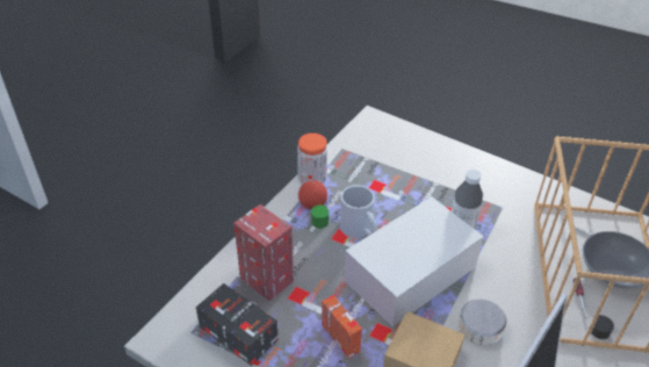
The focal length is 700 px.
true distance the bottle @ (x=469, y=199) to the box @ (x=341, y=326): 0.4m
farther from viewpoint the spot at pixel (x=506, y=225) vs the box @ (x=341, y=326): The spot at pixel (x=506, y=225)
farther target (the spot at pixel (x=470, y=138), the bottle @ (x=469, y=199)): The spot at pixel (x=470, y=138)
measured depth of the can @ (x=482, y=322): 1.3m
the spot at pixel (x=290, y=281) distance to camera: 1.4m
